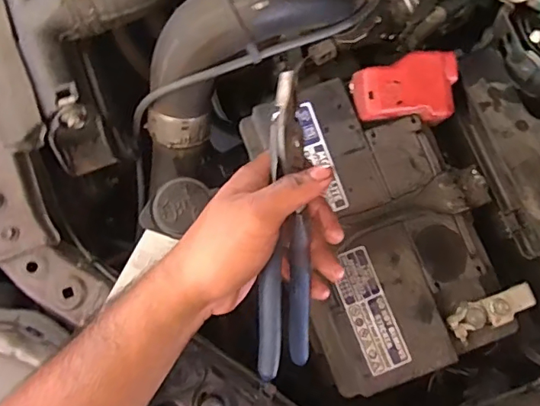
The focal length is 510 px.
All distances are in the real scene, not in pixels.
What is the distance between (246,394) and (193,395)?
4.1cm

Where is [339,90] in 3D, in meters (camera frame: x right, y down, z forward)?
(0.065, -0.106, 0.482)

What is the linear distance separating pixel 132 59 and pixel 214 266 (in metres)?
0.325

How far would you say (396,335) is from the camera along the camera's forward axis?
1.428 ft

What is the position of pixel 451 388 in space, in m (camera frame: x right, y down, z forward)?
(0.196, 0.201, 0.552)

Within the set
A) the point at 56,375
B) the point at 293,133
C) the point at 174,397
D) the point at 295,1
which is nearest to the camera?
the point at 56,375

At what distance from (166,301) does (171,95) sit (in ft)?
0.775

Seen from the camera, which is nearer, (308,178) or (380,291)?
(308,178)

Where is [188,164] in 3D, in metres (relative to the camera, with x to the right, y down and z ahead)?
(-0.088, -0.041, 0.544)

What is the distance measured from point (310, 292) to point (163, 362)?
0.113 meters

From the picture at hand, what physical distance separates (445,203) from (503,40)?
18.2cm

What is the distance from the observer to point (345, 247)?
1.469ft

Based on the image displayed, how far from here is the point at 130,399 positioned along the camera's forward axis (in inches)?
12.85

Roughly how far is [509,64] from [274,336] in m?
0.366

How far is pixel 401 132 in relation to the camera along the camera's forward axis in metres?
0.473

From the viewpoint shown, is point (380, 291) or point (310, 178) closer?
point (310, 178)

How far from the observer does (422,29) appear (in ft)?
1.807

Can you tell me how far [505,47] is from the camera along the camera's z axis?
1.638 ft

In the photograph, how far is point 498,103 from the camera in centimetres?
48.5

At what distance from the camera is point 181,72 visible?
1.519 ft

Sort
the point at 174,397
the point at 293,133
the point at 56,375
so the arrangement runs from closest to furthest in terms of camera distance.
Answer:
the point at 56,375, the point at 293,133, the point at 174,397

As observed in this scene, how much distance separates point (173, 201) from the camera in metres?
0.414

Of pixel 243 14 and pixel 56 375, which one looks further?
pixel 243 14
